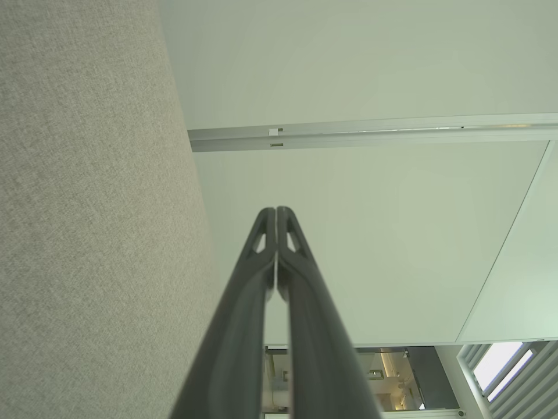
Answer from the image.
Q: The surface at (166, 301): how much farther than the surface at (125, 114)?
A. 12 mm
B. 41 mm
C. 76 mm
D. 23 mm
A: C. 76 mm
Q: How far does the surface at (151, 203) lie from the point of view of this shot?
A. 1146 mm
B. 286 mm
C. 572 mm
A: B. 286 mm
Q: Estimate how far from the lens the surface at (187, 318) is.
A. 256 mm
B. 174 mm
C. 377 mm
A: C. 377 mm
Q: How far off is the surface at (187, 318) from the surface at (125, 114)?
A. 449 mm
B. 268 mm
A: B. 268 mm
Q: Estimate depth: the surface at (358, 178).
A. 497 mm
B. 176 mm
C. 837 mm
D. 296 mm
A: C. 837 mm
Q: How far do you reckon the surface at (169, 257) is from the surface at (151, 203)?
A. 27 mm
B. 76 mm
C. 16 mm
D. 45 mm
A: B. 76 mm
